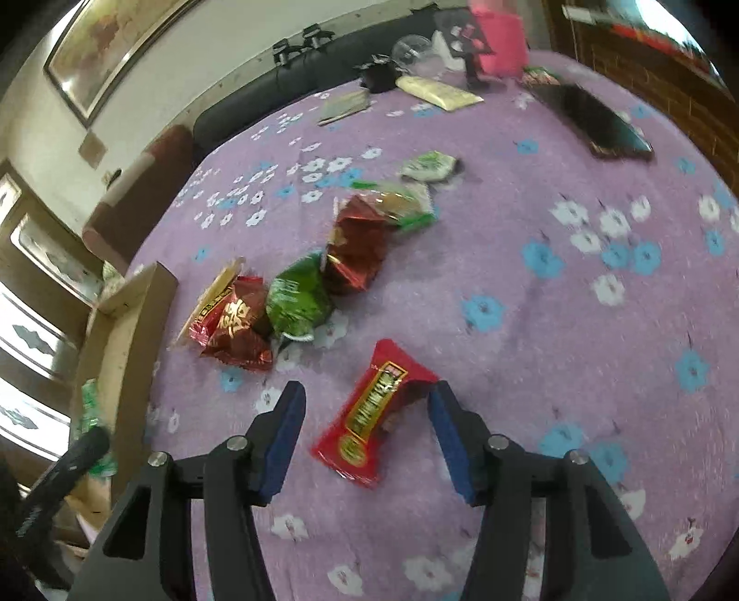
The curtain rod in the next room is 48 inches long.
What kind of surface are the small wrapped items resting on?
They are on a purple cloth with white and blue flowers.
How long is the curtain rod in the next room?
The curtain rod is 48 inches long.
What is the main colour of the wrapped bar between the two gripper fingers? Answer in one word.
Red
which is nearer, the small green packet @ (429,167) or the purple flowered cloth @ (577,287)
The purple flowered cloth.
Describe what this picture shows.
A two-fingered gripper is around a small wrapped bar, with more shiny wrapped items, an open cardboard box and other objects nearby.
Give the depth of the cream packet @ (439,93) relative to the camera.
0.260 metres.
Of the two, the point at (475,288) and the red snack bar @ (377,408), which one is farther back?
The point at (475,288).
